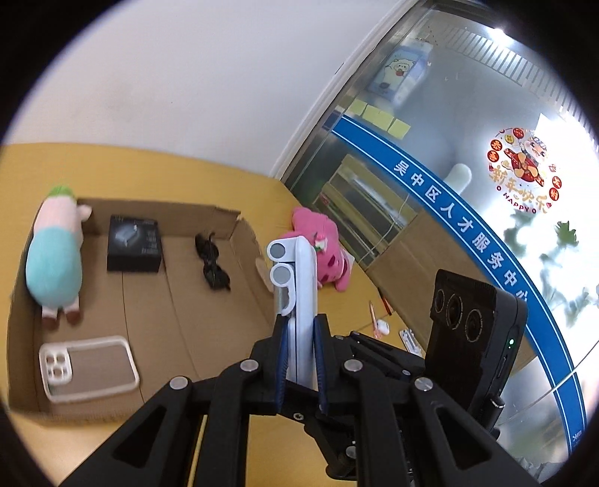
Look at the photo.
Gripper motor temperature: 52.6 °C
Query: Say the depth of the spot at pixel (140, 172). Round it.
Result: 20 inches.
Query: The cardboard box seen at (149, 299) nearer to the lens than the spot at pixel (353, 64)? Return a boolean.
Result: True
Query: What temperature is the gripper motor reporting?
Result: 52.6 °C
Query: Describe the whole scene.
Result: A black gripper holds a white object above a yellow-tan table. An open cardboard box on the table contains several items, including a plush toy and a small black box, and a pink plush sits beside it. Behind the table are a pale wall and a glass panel with a blue banner and a festive sticker.
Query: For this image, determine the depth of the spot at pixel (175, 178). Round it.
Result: 23 inches.
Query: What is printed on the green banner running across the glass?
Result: The banner is blue, with white Chinese characters.
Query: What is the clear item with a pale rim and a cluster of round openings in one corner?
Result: It looks like a clear phone case with camera cutouts.
